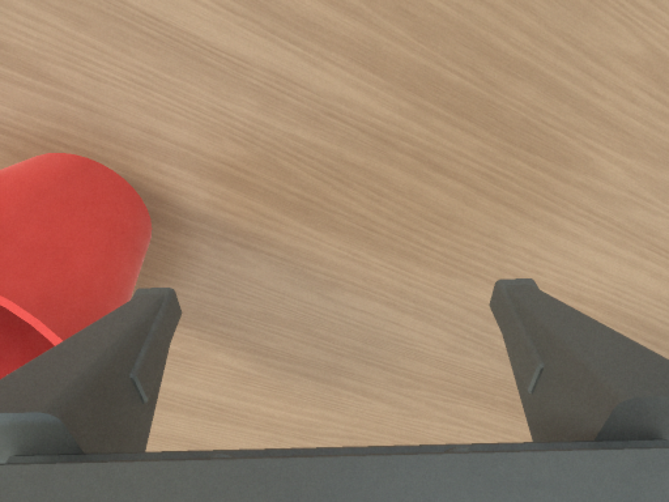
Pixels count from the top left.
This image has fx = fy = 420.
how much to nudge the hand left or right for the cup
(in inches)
3.0 inches to the left
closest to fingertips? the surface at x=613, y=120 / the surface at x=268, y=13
the surface at x=268, y=13
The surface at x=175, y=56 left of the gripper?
yes
